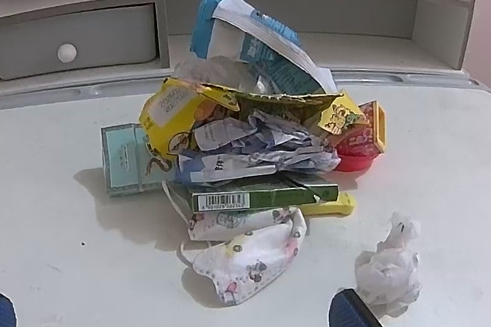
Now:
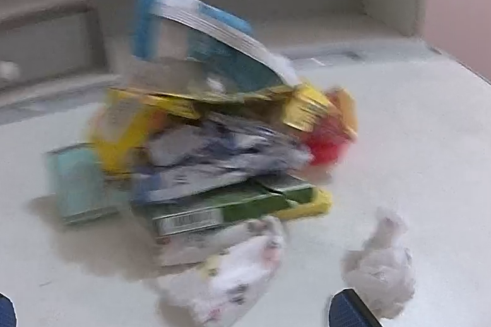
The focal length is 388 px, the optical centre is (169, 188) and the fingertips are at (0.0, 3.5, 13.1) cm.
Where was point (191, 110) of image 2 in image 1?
[235, 103]
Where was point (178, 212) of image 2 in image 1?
[213, 192]
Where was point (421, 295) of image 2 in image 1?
[425, 299]
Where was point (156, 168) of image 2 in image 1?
[197, 152]
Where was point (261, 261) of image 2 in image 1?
[281, 247]
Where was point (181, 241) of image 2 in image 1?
[212, 219]
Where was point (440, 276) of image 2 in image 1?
[447, 285]
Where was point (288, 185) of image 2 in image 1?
[314, 182]
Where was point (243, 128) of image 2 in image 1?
[280, 127]
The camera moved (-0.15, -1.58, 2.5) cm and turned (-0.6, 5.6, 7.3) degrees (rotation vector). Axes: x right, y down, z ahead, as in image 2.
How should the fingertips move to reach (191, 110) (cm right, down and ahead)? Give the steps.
Same point in image 1: (235, 103)
Lens distortion: small
With the camera's turn undone = (235, 103) rotated by (0.6, -5.6, -7.3) degrees = (185, 94)
Parallax in y = 94 − 110 = -16 px
Pixels from centre = 94 − 188 = -94 px
Depth = (focal length × move down − pixels from centre × move ahead) / parallax = (388 × (-1.58) − (-94) × 2.5) / (-16) = (-613.04 − (-235)) / (-16) = -378.04 / (-16) = 23.6 cm
Right of the camera = (x − centre x) × depth / focal length = (191 − 169) × 23.6 / 388 = 1.3 cm
Down from the camera = (y − centre y) × depth / focal length = (110 − 188) × 23.6 / 388 = -4.7 cm
From the fingertips = (right, down, depth) − fingertips = (1.3, -4.7, 23.6) − (0.0, 3.5, 13.1) = (1.3, -8.2, 10.5) cm
Is that point where the fingertips would close? no
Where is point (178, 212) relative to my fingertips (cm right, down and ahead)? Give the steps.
Same point in image 1: (213, 192)
Lens distortion: small
With the camera's turn undone = (213, 192) rotated by (0.6, -5.6, -7.3) degrees = (175, 185)
Parallax in y = 185 − 212 = -27 px
Pixels from centre = 185 − 188 = -3 px
Depth = (focal length × move down − pixels from centre × move ahead) / parallax = (388 × (-1.58) − (-3) × 2.5) / (-27) = (-613.04 − (-7.5)) / (-27) = -605.54 / (-27) = 22.4 cm
Right of the camera = (x − centre x) × depth / focal length = (178 − 169) × 22.4 / 388 = 0.5 cm
Down from the camera = (y − centre y) × depth / focal length = (212 − 188) × 22.4 / 388 = 1.4 cm
From the fingertips = (right, down, depth) − fingertips = (0.5, 1.4, 22.4) − (0.0, 3.5, 13.1) = (0.5, -2.1, 9.3) cm
Is that point where the fingertips would close? no
